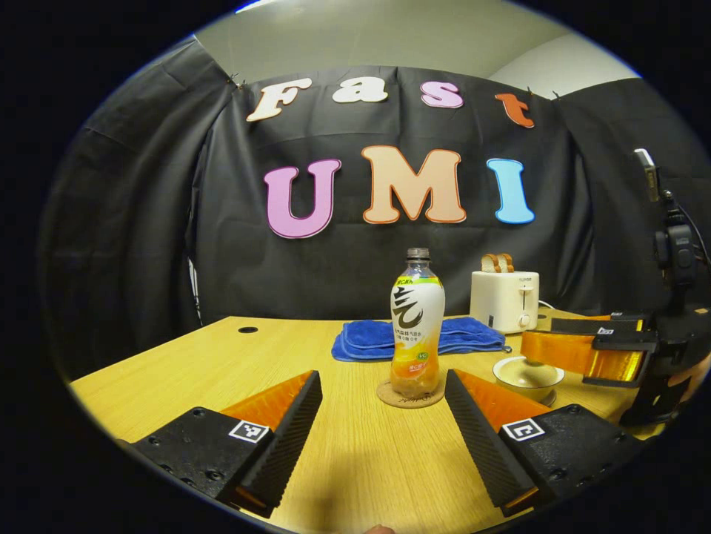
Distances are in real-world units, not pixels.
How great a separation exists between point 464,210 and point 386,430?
2.510 ft

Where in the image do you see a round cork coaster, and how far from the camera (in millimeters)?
[409, 394], 242 millimeters

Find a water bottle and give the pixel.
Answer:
(417,326)

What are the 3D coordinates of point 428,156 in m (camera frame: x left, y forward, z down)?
(-0.247, 0.728, -0.449)

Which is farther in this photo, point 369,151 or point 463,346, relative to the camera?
point 369,151

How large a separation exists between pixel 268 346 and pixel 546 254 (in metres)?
0.964

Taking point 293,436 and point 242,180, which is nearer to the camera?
point 293,436

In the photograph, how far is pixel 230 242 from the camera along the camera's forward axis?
0.712 m

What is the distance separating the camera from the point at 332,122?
0.745 meters

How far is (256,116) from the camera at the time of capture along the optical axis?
2.461 feet

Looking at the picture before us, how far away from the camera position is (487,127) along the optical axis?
0.742 m

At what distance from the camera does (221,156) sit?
0.697 meters

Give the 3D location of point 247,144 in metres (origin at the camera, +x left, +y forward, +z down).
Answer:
(0.433, 0.739, -0.534)

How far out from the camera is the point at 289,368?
1.140ft

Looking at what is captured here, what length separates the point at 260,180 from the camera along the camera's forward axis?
754 mm

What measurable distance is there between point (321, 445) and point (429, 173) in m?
0.840

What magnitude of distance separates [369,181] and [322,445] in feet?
2.510

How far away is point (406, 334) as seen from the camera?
0.238 meters

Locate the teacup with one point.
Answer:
(528,374)

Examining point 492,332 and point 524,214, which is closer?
point 492,332
